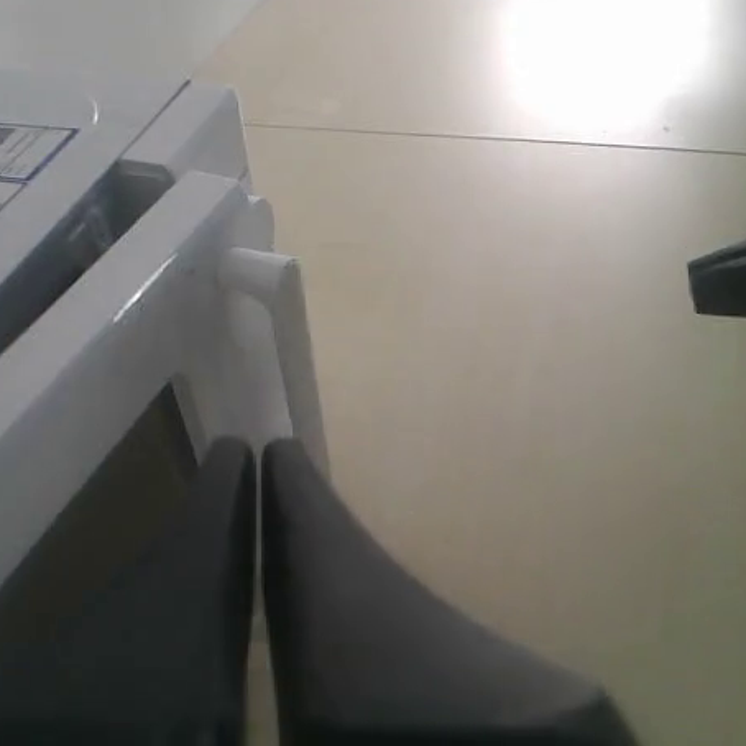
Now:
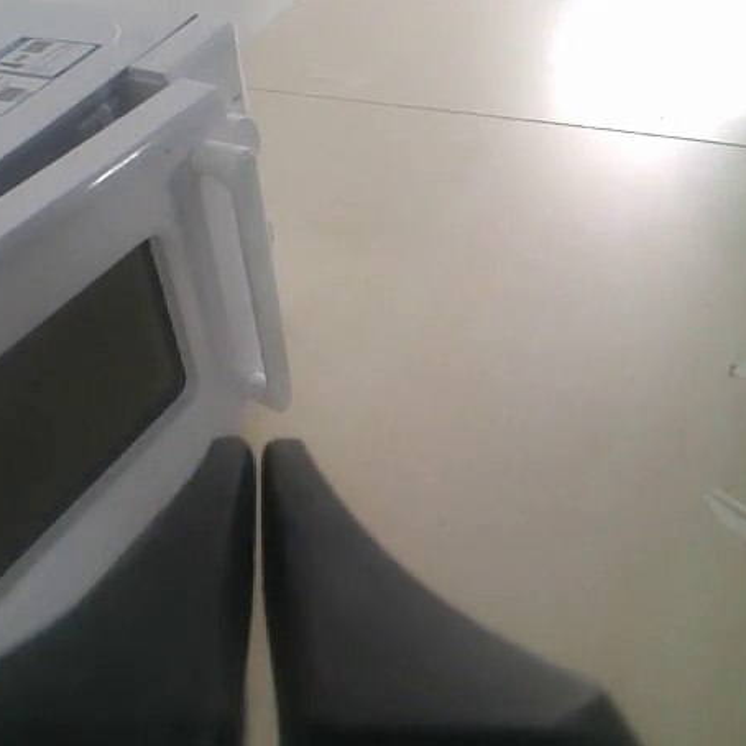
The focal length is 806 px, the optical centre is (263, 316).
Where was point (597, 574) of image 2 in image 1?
[727, 700]
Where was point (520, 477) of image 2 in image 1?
[611, 581]
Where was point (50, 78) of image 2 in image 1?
[21, 181]
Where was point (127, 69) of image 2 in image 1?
[118, 162]
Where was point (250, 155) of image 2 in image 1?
[292, 265]
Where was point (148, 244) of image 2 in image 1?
[171, 386]
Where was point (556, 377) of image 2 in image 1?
[621, 448]
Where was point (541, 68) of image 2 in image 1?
[517, 80]
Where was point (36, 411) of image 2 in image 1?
[53, 614]
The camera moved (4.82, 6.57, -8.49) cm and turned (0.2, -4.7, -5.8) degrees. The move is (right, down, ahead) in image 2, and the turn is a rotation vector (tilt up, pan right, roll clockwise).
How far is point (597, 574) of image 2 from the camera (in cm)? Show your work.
In image 1: (727, 700)
Lens distortion: small
Corrected for the turn = (727, 700) rotated by (-0.2, 4.7, 5.8) degrees = (776, 774)
Parallax in y = 774 − 574 = 200 px
Pixels from centre = 774 − 316 = 458 px
Depth = (focal length × move down − pixels from centre × move ahead) / parallax = (806 × 6.57 − 458 × (-8.49)) / 200 = (5295.42 − (-3888.42)) / 200 = 9183.84 / 200 = 45.9 cm
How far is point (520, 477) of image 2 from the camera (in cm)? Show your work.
In image 1: (611, 581)
Lens distortion: small
Corrected for the turn = (611, 581) rotated by (-0.2, 4.7, 5.8) degrees = (662, 633)
Parallax in y = 633 − 477 = 156 px
Pixels from centre = 633 − 316 = 317 px
Depth = (focal length × move down − pixels from centre × move ahead) / parallax = (806 × 6.57 − 317 × (-8.49)) / 156 = (5295.42 − (-2691.33)) / 156 = 7986.75 / 156 = 51.2 cm
